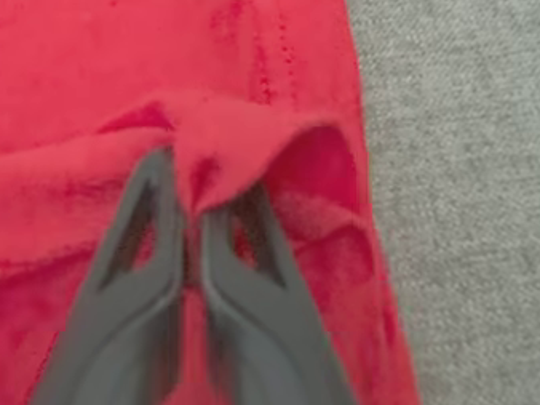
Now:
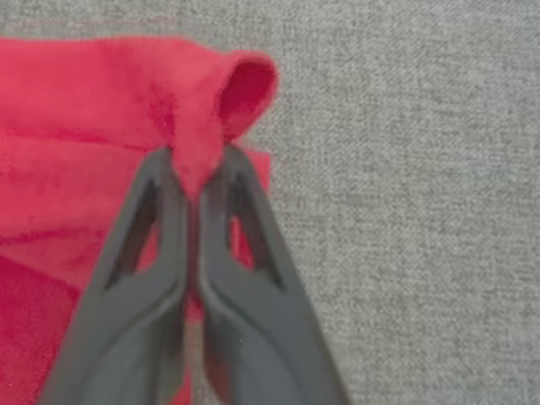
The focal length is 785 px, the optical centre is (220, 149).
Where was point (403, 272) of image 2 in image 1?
out of view
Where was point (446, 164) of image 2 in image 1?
out of view
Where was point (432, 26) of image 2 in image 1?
out of view
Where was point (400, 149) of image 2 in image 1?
out of view
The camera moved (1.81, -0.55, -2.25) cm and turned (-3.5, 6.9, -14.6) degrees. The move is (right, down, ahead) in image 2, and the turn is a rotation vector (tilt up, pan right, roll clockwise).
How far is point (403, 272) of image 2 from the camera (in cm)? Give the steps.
Match in image 1: out of view, so can't triangulate
Depth by eye ≈ 15.3 cm
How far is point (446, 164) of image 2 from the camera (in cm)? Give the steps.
Match in image 1: out of view, so can't triangulate
Depth by eye ≈ 16.3 cm
